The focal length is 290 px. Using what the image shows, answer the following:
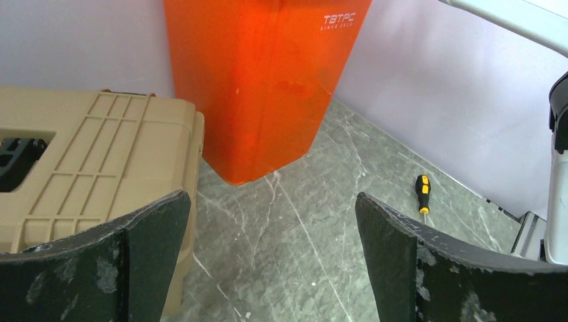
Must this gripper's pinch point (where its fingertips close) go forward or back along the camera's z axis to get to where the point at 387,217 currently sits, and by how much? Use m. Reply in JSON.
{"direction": "back", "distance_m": 0.044}

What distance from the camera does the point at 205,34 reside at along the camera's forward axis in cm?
41.4

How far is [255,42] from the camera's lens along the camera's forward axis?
36.1cm

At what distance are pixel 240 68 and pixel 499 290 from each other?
1.258 ft

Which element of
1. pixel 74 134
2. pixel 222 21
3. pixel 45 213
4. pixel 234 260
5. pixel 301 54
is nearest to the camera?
pixel 45 213

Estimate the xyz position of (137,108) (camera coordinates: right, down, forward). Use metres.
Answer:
(-0.171, -0.064, 0.339)

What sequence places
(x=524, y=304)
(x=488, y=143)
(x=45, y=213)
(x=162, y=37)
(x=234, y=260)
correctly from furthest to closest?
(x=488, y=143)
(x=162, y=37)
(x=234, y=260)
(x=45, y=213)
(x=524, y=304)

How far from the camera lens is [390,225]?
0.10 metres

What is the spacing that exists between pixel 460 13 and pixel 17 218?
804 millimetres

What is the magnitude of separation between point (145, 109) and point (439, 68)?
2.194 feet

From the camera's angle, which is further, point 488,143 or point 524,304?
point 488,143

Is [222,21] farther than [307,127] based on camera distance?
No

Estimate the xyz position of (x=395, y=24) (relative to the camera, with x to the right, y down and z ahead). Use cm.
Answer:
(28.5, -35.0, 72.8)

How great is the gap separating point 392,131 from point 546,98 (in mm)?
346

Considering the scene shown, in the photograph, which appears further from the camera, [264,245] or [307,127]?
[307,127]

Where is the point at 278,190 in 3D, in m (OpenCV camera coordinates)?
(-0.010, 0.056, 0.579)

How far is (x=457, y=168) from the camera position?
75.6 centimetres

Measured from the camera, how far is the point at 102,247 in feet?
0.26

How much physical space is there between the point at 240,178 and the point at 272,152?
0.08 meters

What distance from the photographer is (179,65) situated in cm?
52.4

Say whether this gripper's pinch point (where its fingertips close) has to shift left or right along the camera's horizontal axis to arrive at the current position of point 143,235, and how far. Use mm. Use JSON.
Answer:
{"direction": "left", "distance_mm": 43}

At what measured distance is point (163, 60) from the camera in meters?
0.59

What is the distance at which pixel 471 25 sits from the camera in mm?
618

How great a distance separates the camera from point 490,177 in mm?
710

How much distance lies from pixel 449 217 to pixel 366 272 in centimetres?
26.6

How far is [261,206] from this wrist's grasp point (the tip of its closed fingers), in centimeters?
40.0

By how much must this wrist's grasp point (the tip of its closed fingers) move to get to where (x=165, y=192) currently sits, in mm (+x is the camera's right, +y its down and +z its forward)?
(-102, 9, 114)
